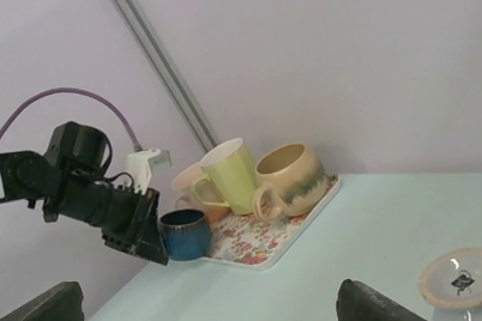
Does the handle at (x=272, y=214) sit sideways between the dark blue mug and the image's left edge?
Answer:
no
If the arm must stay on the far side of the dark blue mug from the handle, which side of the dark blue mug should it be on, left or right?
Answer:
left
